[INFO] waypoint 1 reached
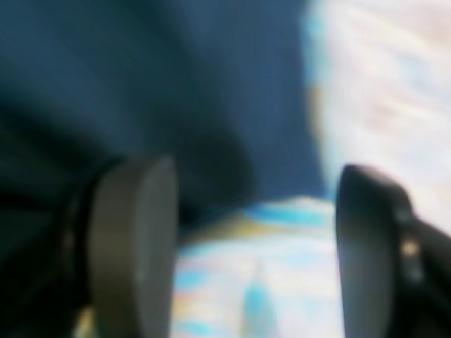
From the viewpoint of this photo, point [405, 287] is 8.0cm away.
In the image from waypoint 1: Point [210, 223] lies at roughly 17.8cm from the camera.
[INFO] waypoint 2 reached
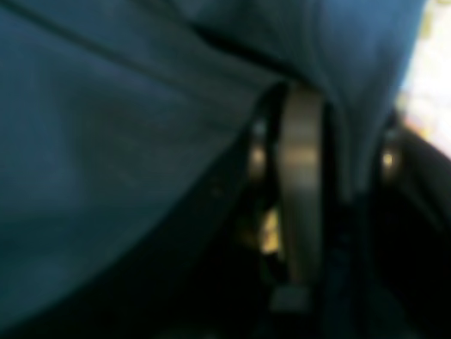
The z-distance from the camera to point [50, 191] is 12.0cm.
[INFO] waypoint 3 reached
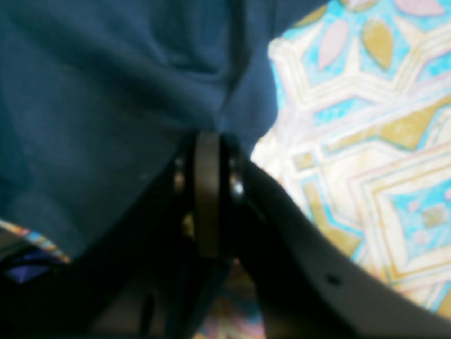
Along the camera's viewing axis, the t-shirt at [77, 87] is 11.6cm out.
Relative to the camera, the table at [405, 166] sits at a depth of 11.2cm.
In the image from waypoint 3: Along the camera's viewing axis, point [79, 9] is 10.9cm out.
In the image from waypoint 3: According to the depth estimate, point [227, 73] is 10.9cm from the camera.
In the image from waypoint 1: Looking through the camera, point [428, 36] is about 20.8cm away.
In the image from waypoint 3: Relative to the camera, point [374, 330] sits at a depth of 4.5cm.
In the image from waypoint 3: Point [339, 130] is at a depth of 11.4cm.
